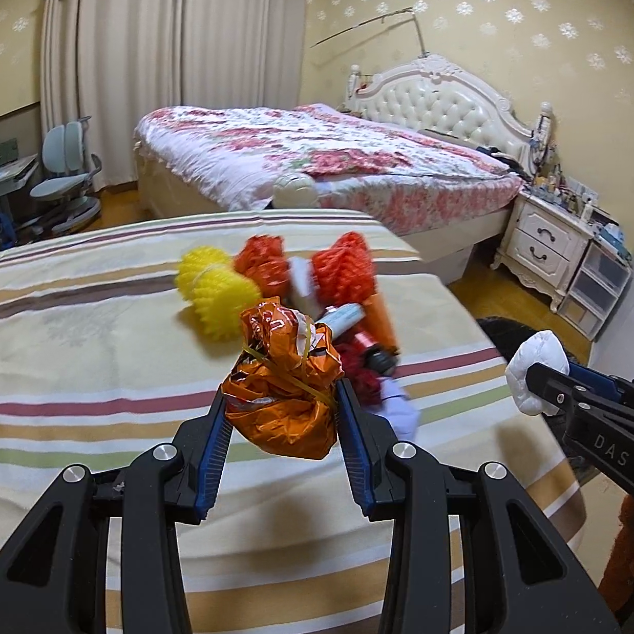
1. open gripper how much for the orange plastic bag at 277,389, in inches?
1.4 inches.
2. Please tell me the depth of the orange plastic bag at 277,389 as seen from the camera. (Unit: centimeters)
10.6 centimeters.
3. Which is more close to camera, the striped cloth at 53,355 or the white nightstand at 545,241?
The striped cloth.
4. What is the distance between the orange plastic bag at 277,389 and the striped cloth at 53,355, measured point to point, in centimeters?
22.1 centimeters.
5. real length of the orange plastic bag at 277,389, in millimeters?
52 millimeters.
